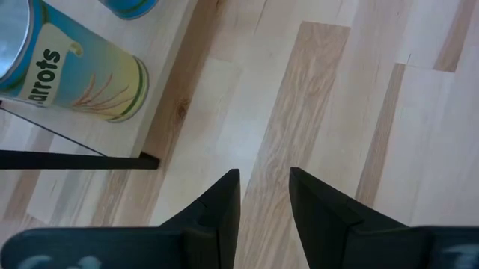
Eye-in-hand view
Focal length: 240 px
Sideways and up-down adjustment to point the claw at the silver lid near x=17, y=32? Use a full sentence.
=> Pointing the fingers straight at the silver lid near x=17, y=32 calls for a shift of 13.3 centimetres left and 6.4 centimetres up.
For the blue-topped can near x=123, y=11, what's the left/right correction for the gripper? Use a full sentence.
=> The left-right offset of the blue-topped can near x=123, y=11 with respect to the end effector is 12.3 centimetres left.
Is the gripper going to be short of the silver lid near x=17, y=32 even after moving 10 centimetres in the direction it points?
=> no
